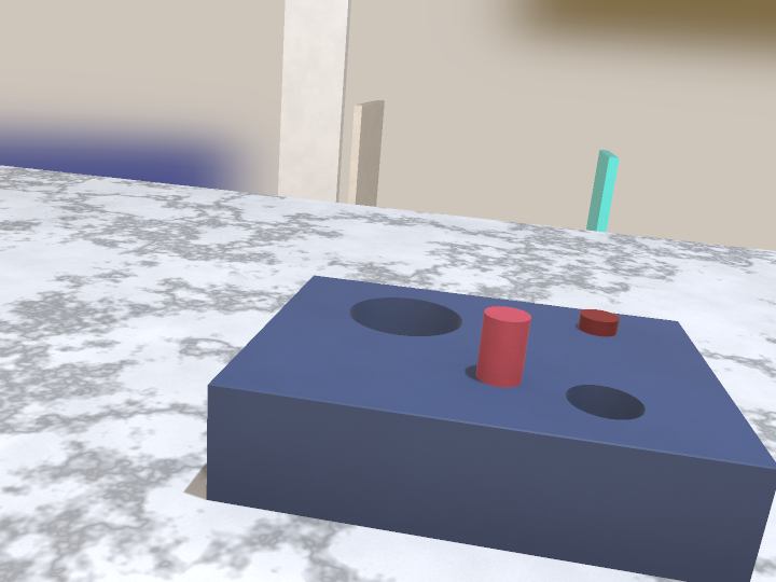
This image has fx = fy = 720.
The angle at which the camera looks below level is 17°.
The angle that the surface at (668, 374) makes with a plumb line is 90°.
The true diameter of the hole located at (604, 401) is 0.028 metres.
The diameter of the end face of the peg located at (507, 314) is 0.017 metres.
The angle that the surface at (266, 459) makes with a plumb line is 0°.
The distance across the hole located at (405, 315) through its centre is 0.053 metres.
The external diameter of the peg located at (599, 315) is 0.018 metres.
